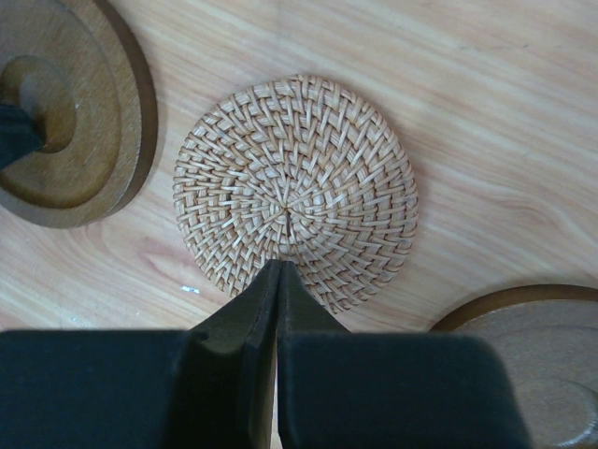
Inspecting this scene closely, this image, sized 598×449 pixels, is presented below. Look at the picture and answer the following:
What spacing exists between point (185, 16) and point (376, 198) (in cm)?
9.9

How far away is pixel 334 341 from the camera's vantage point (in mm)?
33

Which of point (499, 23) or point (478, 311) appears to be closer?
point (499, 23)

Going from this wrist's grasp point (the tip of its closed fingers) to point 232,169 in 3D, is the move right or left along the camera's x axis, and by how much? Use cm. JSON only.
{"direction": "left", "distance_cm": 1.9}

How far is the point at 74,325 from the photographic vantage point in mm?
203

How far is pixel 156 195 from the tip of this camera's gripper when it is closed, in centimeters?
6.6

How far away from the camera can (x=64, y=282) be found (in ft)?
0.638

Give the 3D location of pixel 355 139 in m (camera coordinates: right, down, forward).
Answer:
(0.021, -0.029, 0.128)

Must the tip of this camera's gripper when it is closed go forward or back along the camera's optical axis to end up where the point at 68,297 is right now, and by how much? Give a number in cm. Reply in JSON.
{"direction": "forward", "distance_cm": 4.8}

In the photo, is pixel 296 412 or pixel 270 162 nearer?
pixel 296 412

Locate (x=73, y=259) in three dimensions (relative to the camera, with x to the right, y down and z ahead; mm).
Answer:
(-116, 20, 188)

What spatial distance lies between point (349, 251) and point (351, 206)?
18mm

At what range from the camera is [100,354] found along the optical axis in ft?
0.105

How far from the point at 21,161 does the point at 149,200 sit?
64 millimetres

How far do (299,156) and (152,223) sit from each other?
0.262ft

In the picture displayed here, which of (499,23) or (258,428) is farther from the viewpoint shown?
(499,23)

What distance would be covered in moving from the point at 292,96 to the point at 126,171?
0.251 ft

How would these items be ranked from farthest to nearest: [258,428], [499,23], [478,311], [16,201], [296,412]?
1. [16,201]
2. [478,311]
3. [499,23]
4. [258,428]
5. [296,412]

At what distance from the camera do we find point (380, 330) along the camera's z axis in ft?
0.510

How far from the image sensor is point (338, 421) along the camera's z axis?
0.029 m

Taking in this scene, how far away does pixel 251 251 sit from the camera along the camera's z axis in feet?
0.494

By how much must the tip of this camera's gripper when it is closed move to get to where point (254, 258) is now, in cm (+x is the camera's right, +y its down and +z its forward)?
(-1.1, -0.4, 0.2)

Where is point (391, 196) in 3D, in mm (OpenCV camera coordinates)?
(34, -9, 130)

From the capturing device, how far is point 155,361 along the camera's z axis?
1.25 inches

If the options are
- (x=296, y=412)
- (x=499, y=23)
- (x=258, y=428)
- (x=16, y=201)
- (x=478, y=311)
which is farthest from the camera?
(x=16, y=201)

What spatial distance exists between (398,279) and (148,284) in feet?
0.394

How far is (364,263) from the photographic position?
139 millimetres
